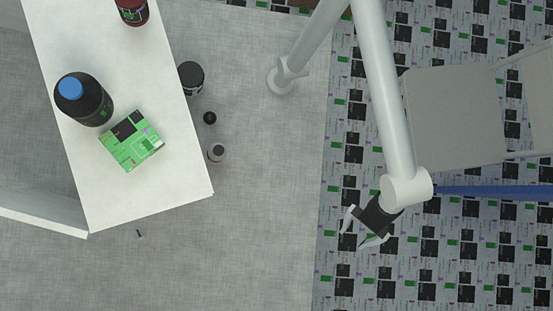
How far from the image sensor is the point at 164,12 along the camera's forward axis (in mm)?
1418

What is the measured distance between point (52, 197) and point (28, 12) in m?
0.523

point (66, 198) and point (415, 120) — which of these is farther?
point (415, 120)

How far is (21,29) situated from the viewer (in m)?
1.316

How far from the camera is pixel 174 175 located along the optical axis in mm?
844

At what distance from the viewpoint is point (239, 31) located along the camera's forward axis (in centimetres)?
145.5

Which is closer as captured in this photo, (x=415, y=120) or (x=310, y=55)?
(x=310, y=55)

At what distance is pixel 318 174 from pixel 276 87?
29.1 centimetres

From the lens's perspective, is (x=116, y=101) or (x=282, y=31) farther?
(x=282, y=31)

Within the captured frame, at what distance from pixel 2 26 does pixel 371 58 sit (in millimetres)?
1070

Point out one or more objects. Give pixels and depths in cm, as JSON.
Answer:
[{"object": "bottle", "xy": [83, 99], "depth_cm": 69.0}, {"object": "ball", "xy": [210, 118], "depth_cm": 138.2}, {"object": "box", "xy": [131, 140], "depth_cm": 80.7}]

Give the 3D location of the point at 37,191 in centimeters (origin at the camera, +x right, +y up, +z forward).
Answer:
(-60.7, -9.2, 123.0)

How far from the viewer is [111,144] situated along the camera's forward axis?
80.1 cm

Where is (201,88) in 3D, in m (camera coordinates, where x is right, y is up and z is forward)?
(-0.213, 0.190, 1.373)

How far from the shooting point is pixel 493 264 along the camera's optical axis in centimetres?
249.7

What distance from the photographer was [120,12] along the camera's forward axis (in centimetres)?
79.8

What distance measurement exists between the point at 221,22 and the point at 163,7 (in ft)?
0.564

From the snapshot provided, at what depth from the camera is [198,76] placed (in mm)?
1292
